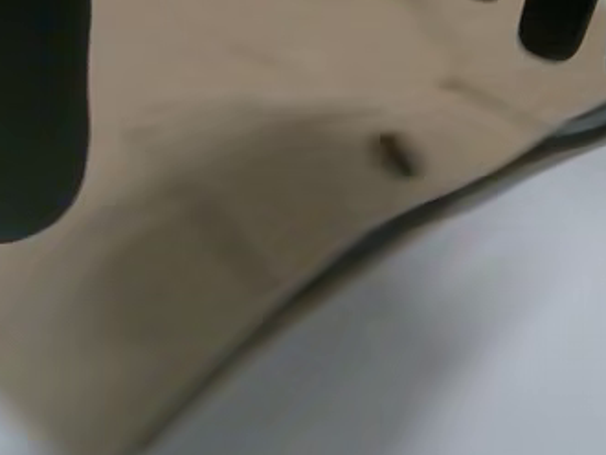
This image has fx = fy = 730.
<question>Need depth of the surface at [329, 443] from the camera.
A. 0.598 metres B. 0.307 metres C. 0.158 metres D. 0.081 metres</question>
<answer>B.</answer>
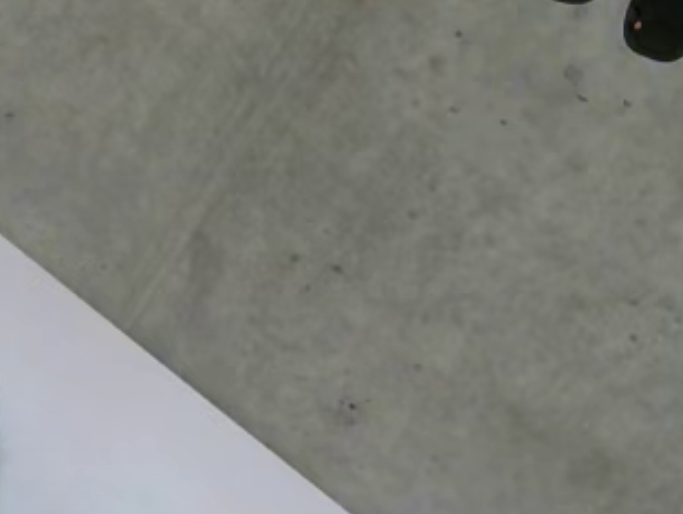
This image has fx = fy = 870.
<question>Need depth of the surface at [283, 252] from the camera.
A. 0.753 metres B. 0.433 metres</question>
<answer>A.</answer>
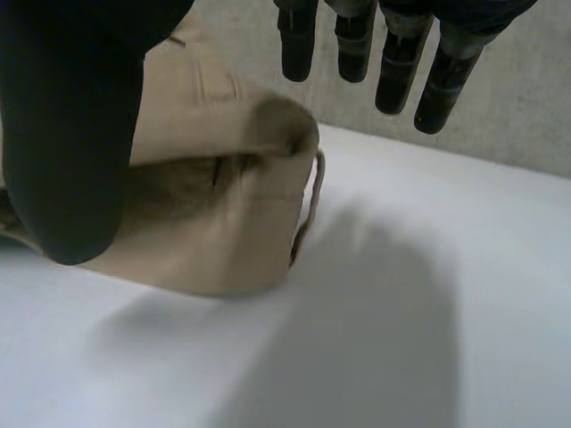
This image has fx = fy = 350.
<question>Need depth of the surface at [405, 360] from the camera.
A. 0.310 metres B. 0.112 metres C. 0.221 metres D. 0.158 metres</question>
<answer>C.</answer>
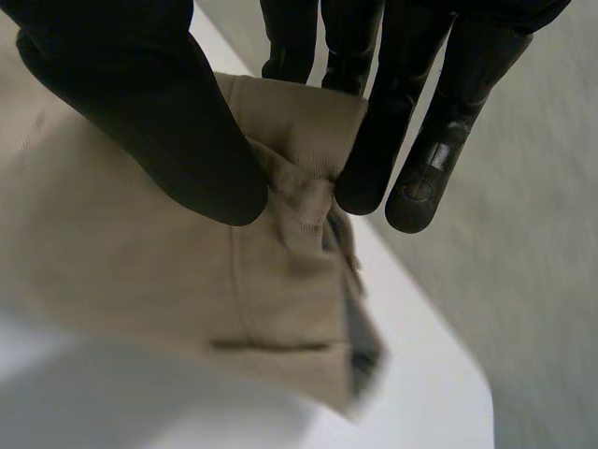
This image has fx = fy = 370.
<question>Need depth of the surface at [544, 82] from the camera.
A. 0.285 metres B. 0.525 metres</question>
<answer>B.</answer>
